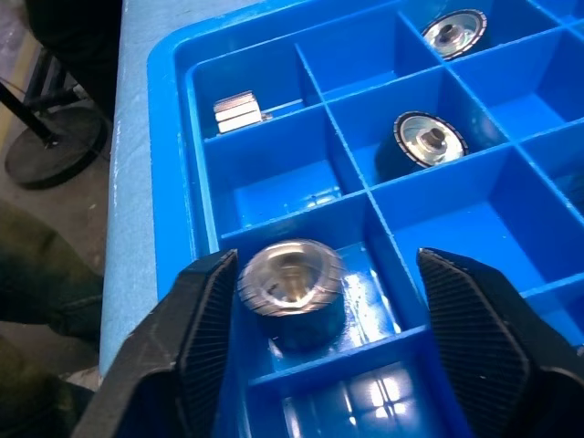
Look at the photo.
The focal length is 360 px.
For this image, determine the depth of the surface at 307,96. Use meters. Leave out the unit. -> 0.187
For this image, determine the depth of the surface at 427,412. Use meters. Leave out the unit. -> 0.116
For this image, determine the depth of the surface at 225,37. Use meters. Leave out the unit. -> 0.173
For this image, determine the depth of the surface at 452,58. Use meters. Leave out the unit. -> 0.173
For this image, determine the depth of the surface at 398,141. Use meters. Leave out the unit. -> 0.146
